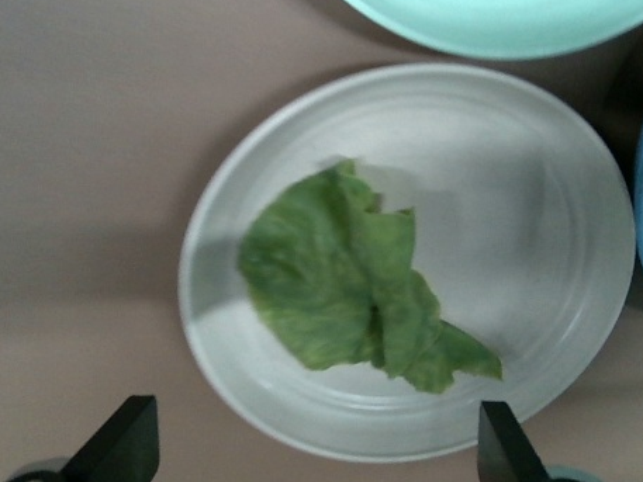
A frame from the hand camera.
Question: Where in the image do you see the beige plate, and how far from the camera (in m)?
Answer: (x=532, y=215), 0.24 m

Question: Give a pixel on a lettuce leaf, and its distance along the optical axis in m.
Answer: (x=349, y=287), 0.24 m

